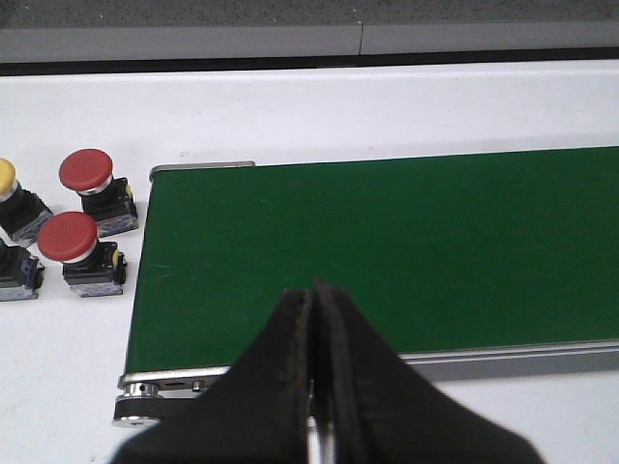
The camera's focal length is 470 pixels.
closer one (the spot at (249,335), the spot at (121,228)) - the spot at (249,335)
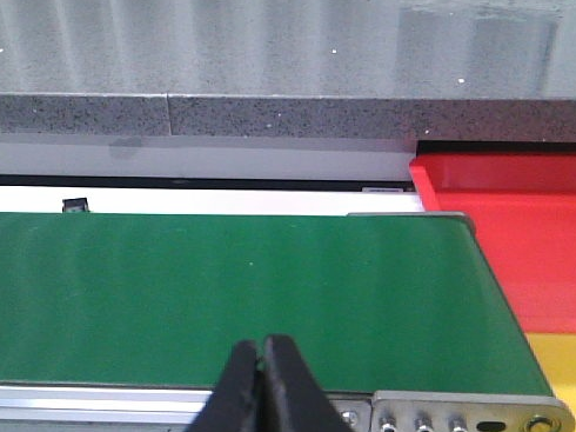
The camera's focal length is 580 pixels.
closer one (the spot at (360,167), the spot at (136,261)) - the spot at (136,261)
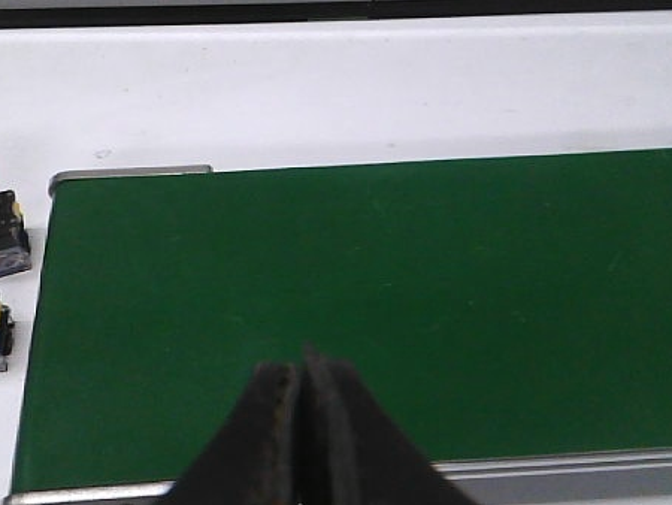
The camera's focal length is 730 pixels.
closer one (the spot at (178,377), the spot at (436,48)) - the spot at (178,377)
